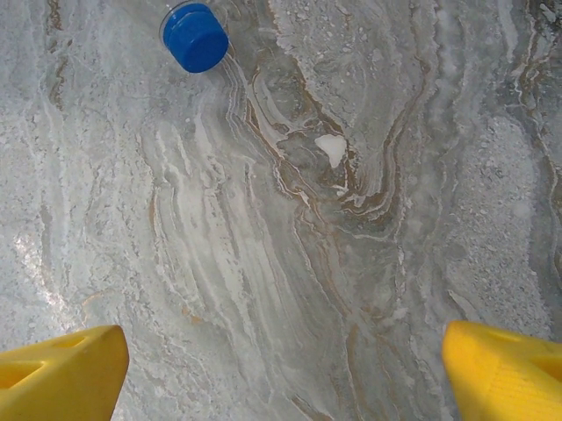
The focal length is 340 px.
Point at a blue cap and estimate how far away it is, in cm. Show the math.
Pixel: (195, 37)
Endpoints: (172, 54), (216, 19)
Span in pixels = √((216 − 172)² + (54 − 19)²) = 56 px
Physical span ≈ 2.9 cm
Depth = focal length × physical span ÷ span in pixels = 340 × 2.9 ÷ 56 = 17.6 cm
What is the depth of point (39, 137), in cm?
19.4
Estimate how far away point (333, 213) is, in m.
0.202
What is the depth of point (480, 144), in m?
0.223
